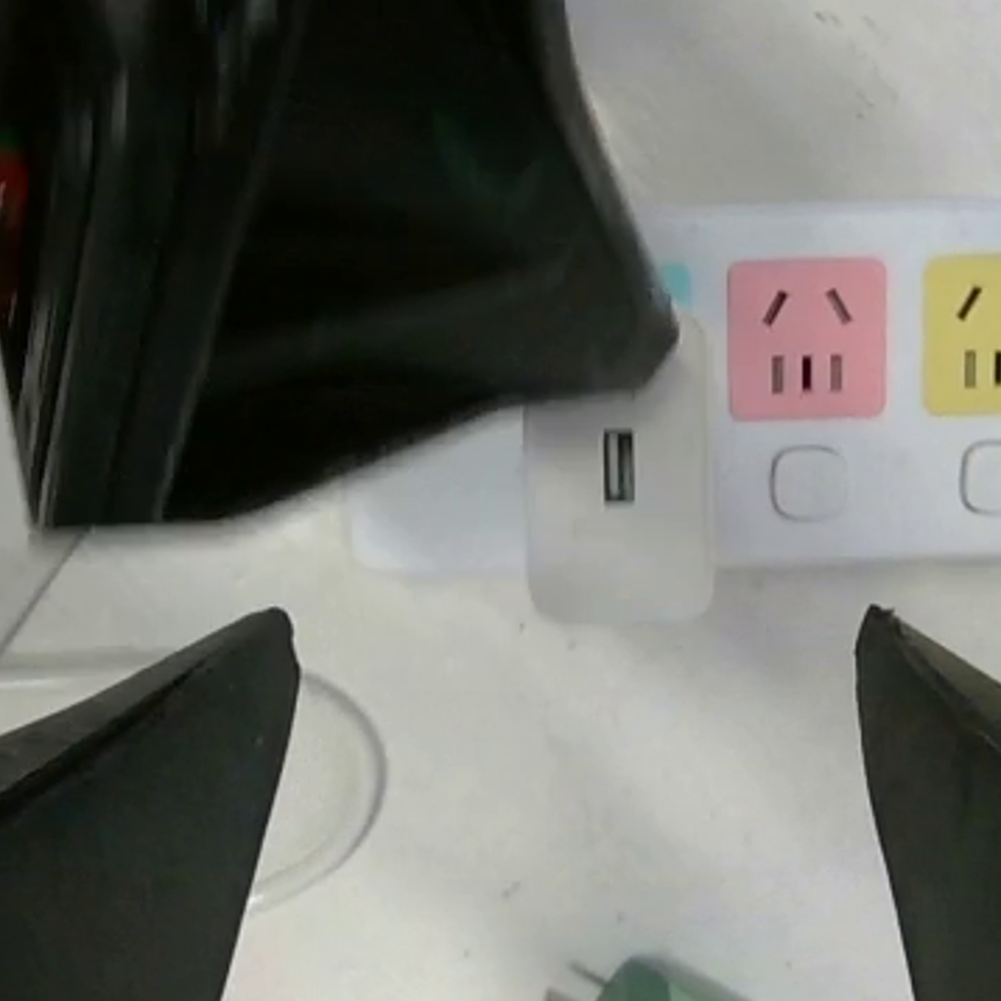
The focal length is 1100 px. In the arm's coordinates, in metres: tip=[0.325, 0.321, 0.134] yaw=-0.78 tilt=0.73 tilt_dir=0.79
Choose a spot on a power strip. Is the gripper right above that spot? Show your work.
Power strip: at (943, 378)
Where the gripper would land: (581, 583)
Gap right in the picture ≈ 0.076 m
Gap up in the picture ≈ 0.033 m
Picture right, in the arm's axes = (cos(yaw), sin(yaw)) = (cos(-0.78), sin(-0.78)) = (0.711, -0.703)
Picture up, in the arm's axes = (-sin(yaw), cos(yaw)) = (0.703, 0.711)
Move = gap right × picture right + gap up × picture up = 0.076 × (0.711, -0.703) + 0.033 × (0.703, 0.711) = (0.077, -0.030) m
Target = tip + move = (0.325, 0.321) + (0.077, -0.030) = (0.402, 0.291) m
Distance to move = √(0.077² + (-0.030)²) = 0.083 m
Lined up (within 0.02 m)? 0.083 ≥ 0.02, so no
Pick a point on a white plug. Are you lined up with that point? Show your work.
White plug: at (616, 462)
Where the gripper would land: (581, 583)
Gap right in the picture ≈ 0.006 m
Gap up in the picture ≈ 0.020 m
Picture right, in the arm's axes = (cos(yaw), sin(yaw)) = (cos(-0.78), sin(-0.78)) = (0.711, -0.703)
Picture up, in the arm's axes = (-sin(yaw), cos(yaw)) = (0.703, 0.711)
Move = gap right × picture right + gap up × picture up = 0.006 × (0.711, -0.703) + 0.020 × (0.703, 0.711) = (0.018, 0.010) m
Target = tip + move = (0.325, 0.321) + (0.018, 0.010) = (0.343, 0.331) m
Distance to move = √(0.018² + 0.010²) = 0.021 m
Lined up (within 0.02 m)? 0.021 ≥ 0.02, so no
